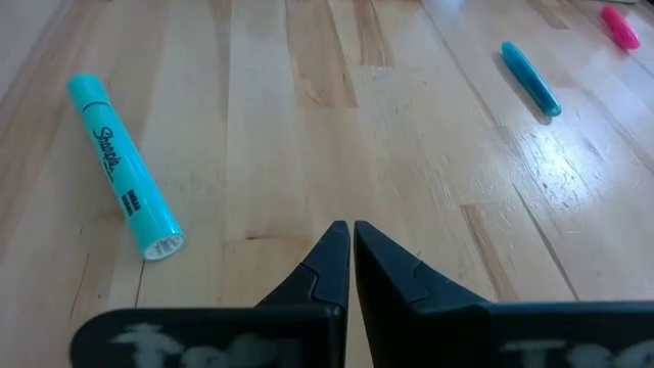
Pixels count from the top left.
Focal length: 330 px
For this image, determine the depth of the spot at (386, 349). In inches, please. approximately 2.9 in
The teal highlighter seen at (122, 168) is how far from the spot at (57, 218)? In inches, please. approximately 1.5 in
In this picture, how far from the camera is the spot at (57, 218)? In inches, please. approximately 6.1 in
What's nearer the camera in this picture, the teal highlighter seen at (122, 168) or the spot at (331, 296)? the spot at (331, 296)
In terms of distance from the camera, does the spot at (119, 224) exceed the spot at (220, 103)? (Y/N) N
